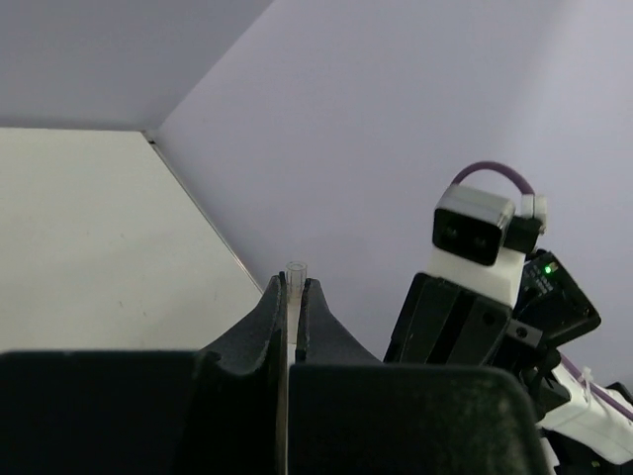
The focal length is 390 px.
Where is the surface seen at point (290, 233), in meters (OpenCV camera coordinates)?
(-0.052, -0.015, 0.812)

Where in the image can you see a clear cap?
(295, 272)

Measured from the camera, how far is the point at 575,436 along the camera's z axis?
39.4cm

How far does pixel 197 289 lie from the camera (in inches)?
25.76

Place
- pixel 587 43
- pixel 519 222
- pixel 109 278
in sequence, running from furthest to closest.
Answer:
pixel 587 43
pixel 109 278
pixel 519 222

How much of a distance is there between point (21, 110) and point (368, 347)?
2.392 ft

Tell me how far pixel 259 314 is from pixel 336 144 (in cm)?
67.3

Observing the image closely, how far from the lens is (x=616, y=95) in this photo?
1.973 feet

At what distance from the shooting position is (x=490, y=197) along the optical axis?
9.06 inches

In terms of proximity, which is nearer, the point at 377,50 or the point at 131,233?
the point at 131,233

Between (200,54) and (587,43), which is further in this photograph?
(200,54)

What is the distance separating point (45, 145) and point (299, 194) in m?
0.43

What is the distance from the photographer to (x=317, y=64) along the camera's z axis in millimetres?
720

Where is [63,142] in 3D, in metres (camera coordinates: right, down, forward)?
(-0.397, -0.155, 0.606)

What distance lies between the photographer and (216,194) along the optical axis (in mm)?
841

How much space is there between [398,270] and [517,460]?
2.469 feet

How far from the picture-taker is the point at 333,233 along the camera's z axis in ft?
2.58

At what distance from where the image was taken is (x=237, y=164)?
81.1 centimetres
